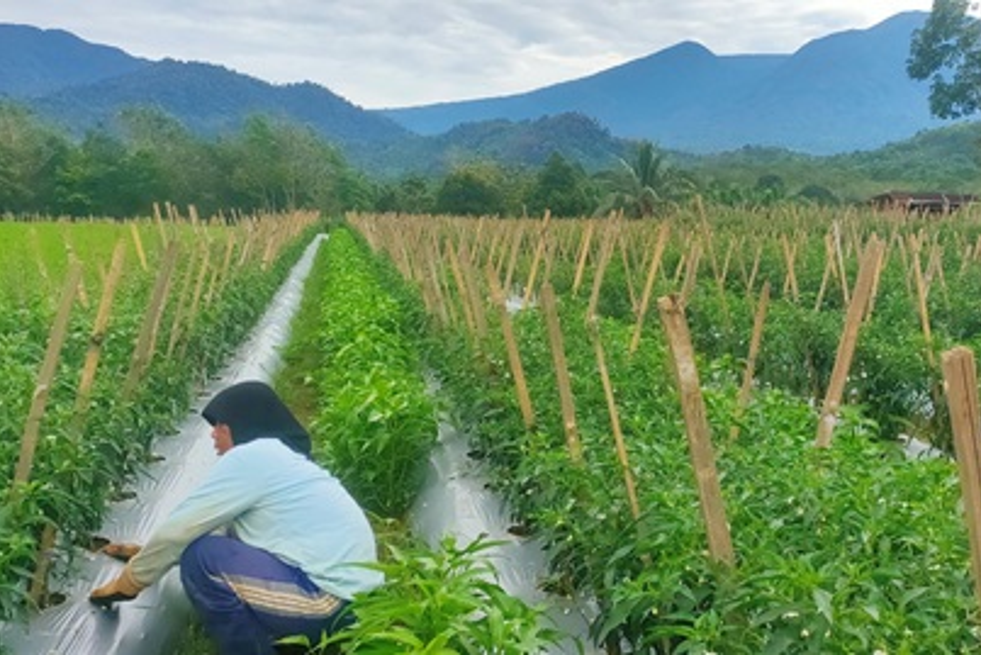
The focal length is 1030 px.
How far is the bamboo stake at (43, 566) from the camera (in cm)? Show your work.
Edge pixels: (48, 523), (37, 610)
Physical span ≈ 33.6 cm
Apparent span = sqrt((48 - 37)^2 + (610 - 523)^2) = 88 px
Distance = focal length * physical span / apparent span = 1030 * 33.6 / 88 = 393.3 cm
